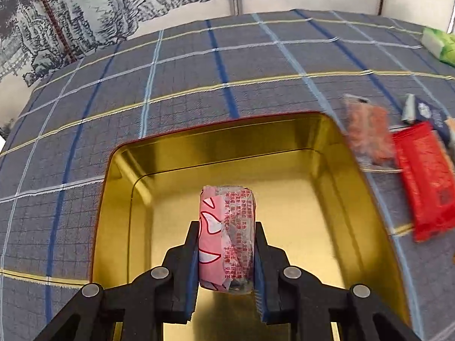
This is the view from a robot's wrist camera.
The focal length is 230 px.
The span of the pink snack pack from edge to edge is 25 millimetres.
